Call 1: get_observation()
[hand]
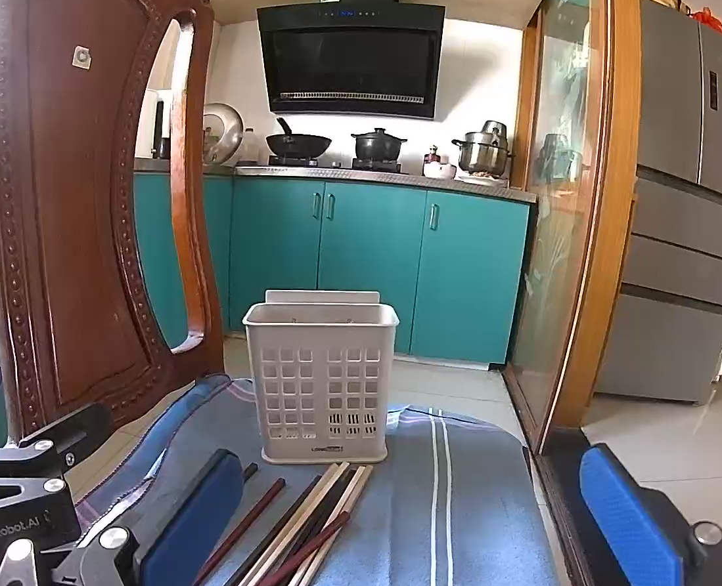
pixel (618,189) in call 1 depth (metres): 1.00
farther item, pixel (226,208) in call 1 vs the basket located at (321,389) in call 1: pixel (226,208) in call 1
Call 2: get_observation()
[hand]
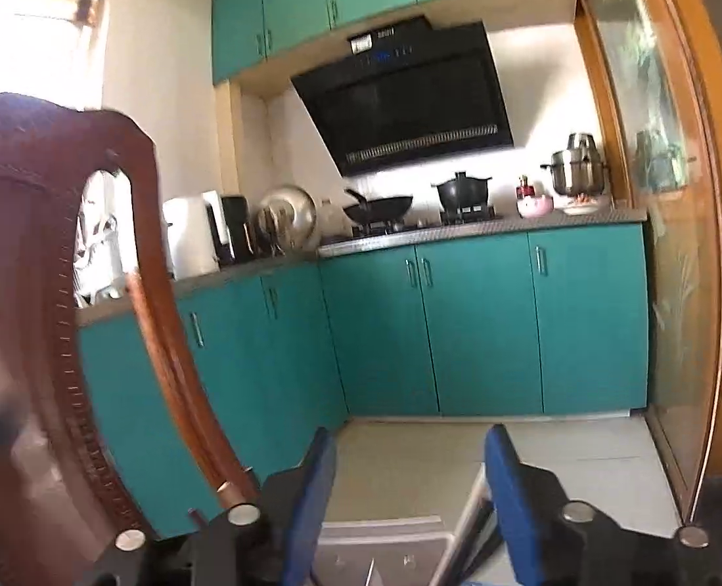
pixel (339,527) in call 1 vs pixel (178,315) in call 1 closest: pixel (339,527) in call 1
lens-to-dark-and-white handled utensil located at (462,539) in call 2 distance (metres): 0.16
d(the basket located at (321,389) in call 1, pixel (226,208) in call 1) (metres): 1.46
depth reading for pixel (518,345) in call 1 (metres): 1.52
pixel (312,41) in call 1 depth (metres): 1.71
